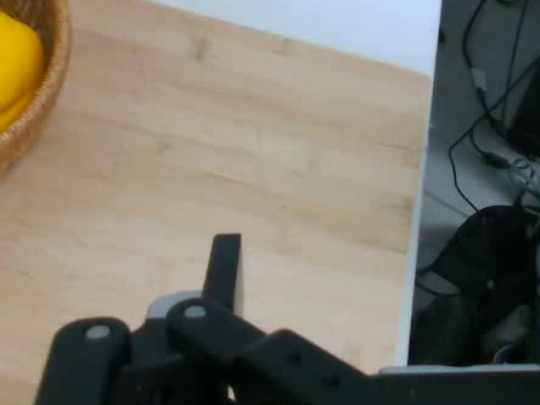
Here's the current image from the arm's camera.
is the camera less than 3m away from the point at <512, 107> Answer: yes
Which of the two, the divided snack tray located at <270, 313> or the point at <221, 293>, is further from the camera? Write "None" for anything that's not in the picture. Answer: None
